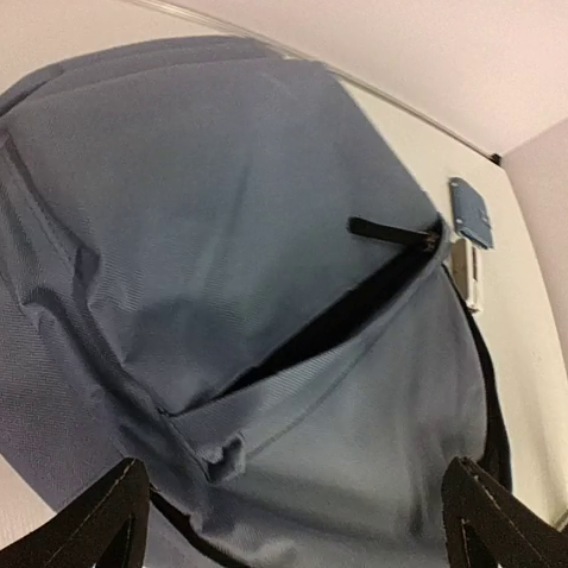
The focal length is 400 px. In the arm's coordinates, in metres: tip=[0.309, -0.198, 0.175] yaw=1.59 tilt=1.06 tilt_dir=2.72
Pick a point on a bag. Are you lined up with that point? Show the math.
Bag: pixel (170, 294)
Going straight down, the gripper lands at: (182, 467)
Error right in the picture ≈ -0.017 m
Error up in the picture ≈ 0.072 m
Picture right, in the arm's axes = (cos(yaw), sin(yaw)) = (cos(1.59), sin(1.59)) = (-0.019, 1.000)
Picture up, in the arm's axes = (-sin(yaw), cos(yaw)) = (-1.000, -0.019)
Move = error right × picture right + error up × picture up = -0.017 × (-0.019, 1.000) + 0.072 × (-1.000, -0.019) = (-0.072, -0.018) m
Goal = tip + move = (0.309, -0.198) + (-0.072, -0.018) = (0.237, -0.216) m
Length of the move = √((-0.072)² + (-0.018)²) = 0.074 m
Lined up (within 0.02 m)? 0.074 ≥ 0.02, so no
